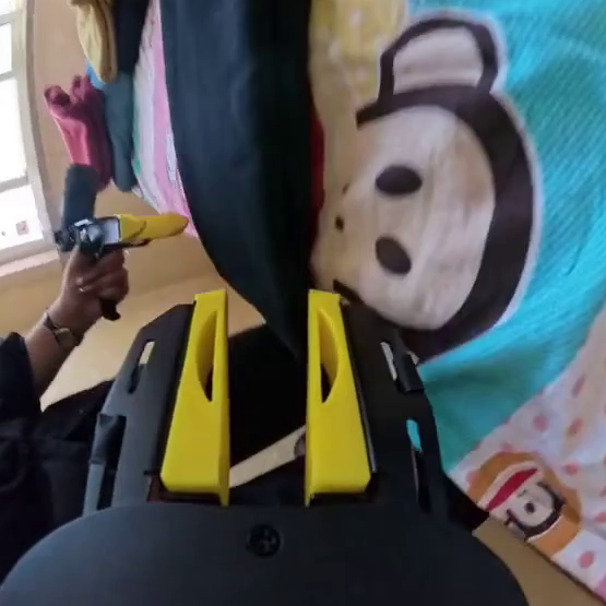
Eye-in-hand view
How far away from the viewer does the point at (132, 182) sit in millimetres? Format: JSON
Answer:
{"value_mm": 534}
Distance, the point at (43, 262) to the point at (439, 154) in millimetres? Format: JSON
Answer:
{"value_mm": 1515}
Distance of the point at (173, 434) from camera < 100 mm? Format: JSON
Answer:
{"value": true}
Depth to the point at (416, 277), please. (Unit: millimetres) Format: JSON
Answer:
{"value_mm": 133}
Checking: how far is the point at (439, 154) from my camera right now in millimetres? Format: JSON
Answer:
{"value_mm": 109}
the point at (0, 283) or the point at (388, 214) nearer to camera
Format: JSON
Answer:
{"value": "point at (388, 214)"}
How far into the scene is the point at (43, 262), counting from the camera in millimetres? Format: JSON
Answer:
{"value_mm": 1034}
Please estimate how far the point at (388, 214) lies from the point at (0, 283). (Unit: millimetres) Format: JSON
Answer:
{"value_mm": 1579}
